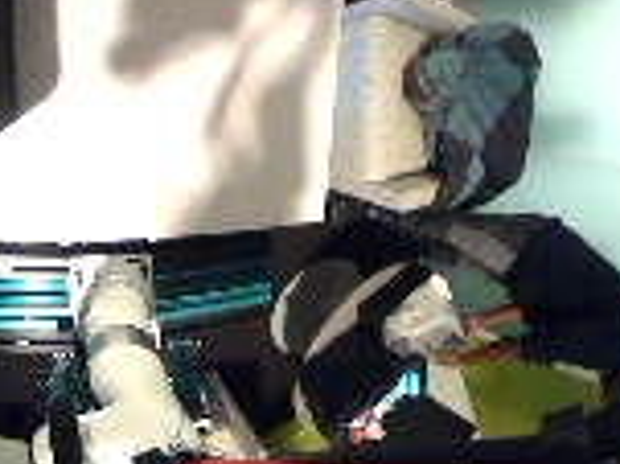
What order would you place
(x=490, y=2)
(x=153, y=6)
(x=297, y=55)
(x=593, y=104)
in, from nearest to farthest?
(x=153, y=6) → (x=297, y=55) → (x=593, y=104) → (x=490, y=2)

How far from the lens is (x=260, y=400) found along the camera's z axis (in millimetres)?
1808

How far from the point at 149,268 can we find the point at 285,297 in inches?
46.61

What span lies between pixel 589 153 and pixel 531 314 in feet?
3.562

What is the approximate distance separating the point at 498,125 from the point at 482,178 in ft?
0.815

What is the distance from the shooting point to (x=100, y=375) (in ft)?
1.000

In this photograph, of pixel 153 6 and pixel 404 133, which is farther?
pixel 404 133

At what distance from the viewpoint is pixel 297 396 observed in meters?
1.215

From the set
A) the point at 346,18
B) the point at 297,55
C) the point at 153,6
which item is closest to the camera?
the point at 153,6

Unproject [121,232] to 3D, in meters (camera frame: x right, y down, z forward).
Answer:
(-0.274, 0.015, 0.420)

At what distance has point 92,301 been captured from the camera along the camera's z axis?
428 millimetres

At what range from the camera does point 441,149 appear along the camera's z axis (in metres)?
1.216

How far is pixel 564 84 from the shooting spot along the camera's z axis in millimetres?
1286

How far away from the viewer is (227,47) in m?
0.406

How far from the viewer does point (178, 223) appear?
1.530ft

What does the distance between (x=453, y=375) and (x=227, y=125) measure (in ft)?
6.445

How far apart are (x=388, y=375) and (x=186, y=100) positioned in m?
0.966

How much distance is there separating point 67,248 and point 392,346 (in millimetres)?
1054

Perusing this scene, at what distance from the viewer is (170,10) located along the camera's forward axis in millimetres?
338

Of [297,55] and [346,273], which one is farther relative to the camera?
[346,273]

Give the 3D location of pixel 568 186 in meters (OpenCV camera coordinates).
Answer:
(1.497, -0.152, 1.446)

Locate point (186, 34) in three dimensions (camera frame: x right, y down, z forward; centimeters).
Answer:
(-18.6, -27.2, 36.6)

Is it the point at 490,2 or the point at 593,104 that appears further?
the point at 490,2
